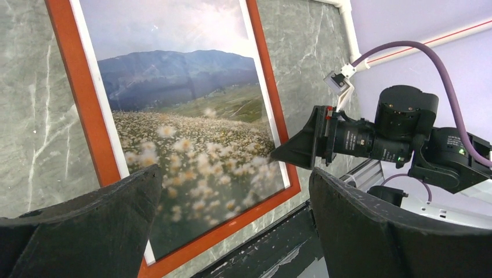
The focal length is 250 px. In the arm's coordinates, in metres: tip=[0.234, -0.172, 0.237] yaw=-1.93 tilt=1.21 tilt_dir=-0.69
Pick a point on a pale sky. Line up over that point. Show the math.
Pale sky: at (132, 25)
Where the gripper would land: (127, 179)
Offset right in the picture ≈ -0.016 m
Offset up in the picture ≈ 0.209 m
Picture right, in the arm's axes = (cos(yaw), sin(yaw)) = (cos(-1.93), sin(-1.93)) = (-0.352, -0.936)
Picture up, in the arm's axes = (-sin(yaw), cos(yaw)) = (0.936, -0.352)
Move = offset right × picture right + offset up × picture up = -0.016 × (-0.352, -0.936) + 0.209 × (0.936, -0.352) = (0.201, -0.059) m
New position = tip + move = (0.234, -0.172) + (0.201, -0.059) = (0.435, -0.231) m
Distance to move = √(0.201² + (-0.059)²) = 0.209 m
Already lined up (within 0.02 m)? 0.209 ≥ 0.02, so no
